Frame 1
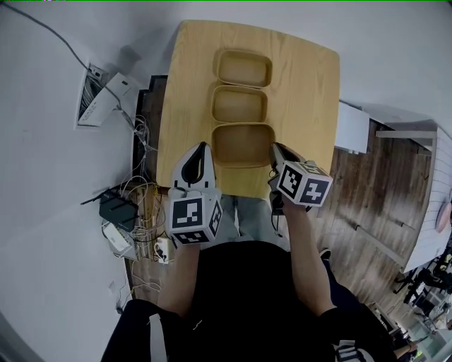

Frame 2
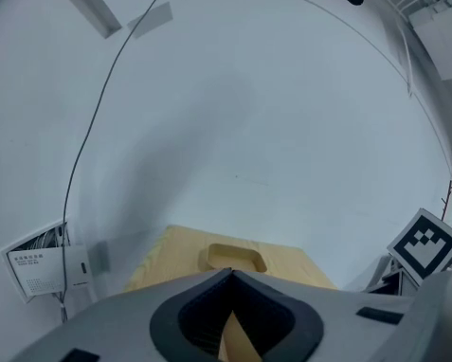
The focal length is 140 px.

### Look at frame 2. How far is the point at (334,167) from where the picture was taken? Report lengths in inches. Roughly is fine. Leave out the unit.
22

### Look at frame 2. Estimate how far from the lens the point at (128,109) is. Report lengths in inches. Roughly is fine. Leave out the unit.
19

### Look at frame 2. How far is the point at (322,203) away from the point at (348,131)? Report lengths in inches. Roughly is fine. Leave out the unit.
14

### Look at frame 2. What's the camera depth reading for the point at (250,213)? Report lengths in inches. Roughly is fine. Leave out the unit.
22

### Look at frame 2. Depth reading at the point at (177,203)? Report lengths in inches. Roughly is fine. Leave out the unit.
21

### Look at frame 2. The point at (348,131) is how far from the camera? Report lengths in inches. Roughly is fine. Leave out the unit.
21

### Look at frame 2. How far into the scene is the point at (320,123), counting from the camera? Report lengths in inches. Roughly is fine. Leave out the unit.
21

